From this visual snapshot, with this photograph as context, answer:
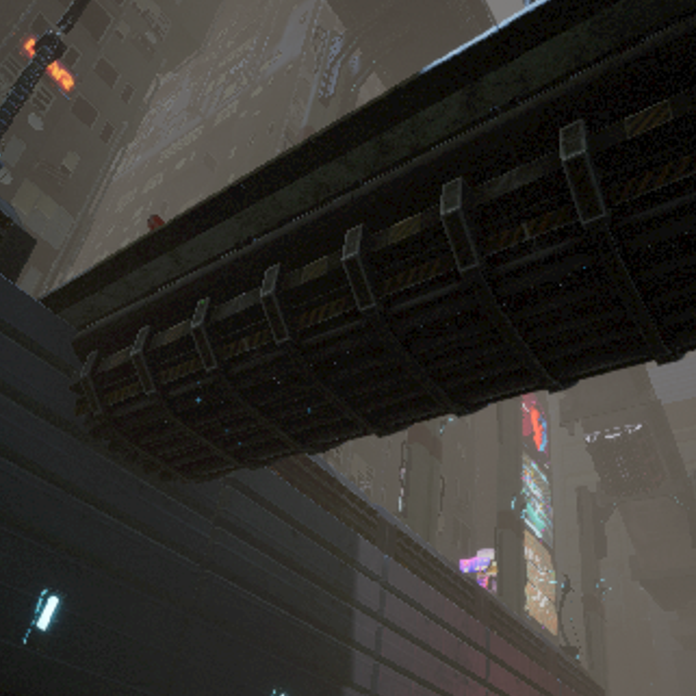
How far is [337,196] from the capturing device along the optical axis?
9.59 meters

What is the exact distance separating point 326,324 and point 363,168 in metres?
2.06

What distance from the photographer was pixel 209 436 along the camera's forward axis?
36.3 feet

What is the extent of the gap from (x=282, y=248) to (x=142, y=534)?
236 inches

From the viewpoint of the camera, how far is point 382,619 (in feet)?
56.6

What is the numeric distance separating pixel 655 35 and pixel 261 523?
36.4ft

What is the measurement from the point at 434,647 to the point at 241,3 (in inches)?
2139

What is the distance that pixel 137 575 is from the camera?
38.0 feet

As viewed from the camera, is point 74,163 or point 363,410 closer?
point 363,410

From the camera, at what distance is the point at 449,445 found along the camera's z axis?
4665 centimetres

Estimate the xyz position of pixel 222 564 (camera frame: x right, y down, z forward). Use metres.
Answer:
(-2.50, 4.32, 13.28)

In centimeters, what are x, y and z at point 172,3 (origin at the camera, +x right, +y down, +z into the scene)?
(-926, -1778, 3756)

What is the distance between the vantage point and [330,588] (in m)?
15.9

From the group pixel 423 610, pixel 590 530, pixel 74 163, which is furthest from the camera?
pixel 590 530

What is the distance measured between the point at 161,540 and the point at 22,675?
3.32 metres

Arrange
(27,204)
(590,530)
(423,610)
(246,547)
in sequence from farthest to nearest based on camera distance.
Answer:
(590,530)
(27,204)
(423,610)
(246,547)

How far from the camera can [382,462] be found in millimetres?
39959

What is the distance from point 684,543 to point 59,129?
46.3 m

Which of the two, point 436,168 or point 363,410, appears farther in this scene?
point 363,410

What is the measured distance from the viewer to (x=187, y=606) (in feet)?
40.5

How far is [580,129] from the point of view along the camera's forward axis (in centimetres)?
727

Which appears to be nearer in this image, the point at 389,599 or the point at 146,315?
the point at 146,315

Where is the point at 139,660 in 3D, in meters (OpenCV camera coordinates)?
(-3.60, 5.40, 11.33)
